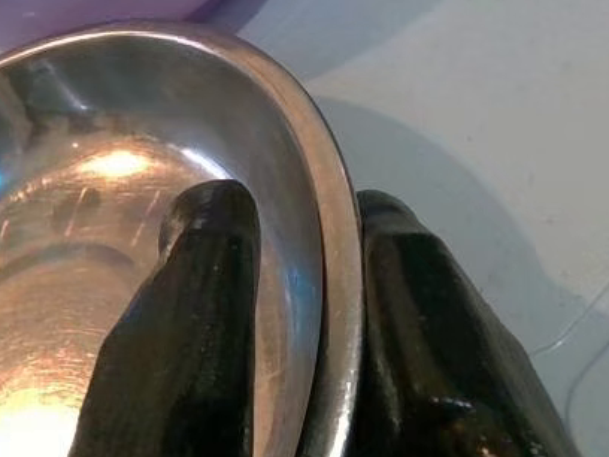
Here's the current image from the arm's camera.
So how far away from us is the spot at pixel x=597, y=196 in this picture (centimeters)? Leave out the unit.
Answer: 11.3
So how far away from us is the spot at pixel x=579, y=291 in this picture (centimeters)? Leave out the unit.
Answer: 10.6
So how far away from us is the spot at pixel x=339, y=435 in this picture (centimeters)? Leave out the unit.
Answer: 6.7
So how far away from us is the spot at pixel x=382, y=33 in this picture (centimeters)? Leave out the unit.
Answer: 16.3
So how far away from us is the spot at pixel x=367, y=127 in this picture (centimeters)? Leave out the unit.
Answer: 14.5
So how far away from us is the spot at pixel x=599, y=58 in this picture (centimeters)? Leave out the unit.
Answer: 12.9
